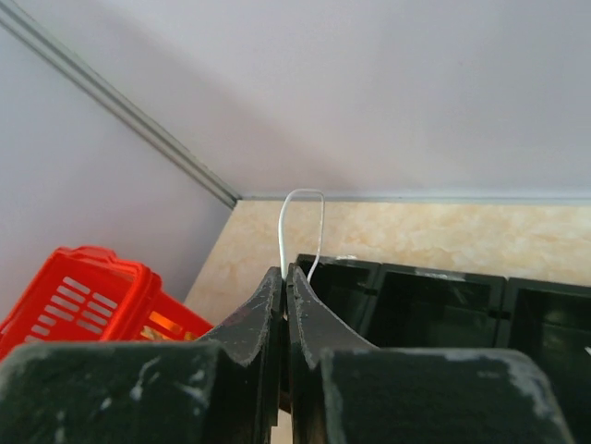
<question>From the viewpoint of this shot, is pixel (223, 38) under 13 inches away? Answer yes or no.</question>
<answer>no</answer>
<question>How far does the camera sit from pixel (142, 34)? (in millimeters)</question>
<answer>467 millimeters</answer>
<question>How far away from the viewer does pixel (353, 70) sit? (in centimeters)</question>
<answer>37.8 centimeters</answer>
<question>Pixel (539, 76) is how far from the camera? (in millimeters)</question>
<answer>300 millimeters</answer>
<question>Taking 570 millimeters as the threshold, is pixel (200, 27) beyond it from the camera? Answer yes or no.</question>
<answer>no</answer>
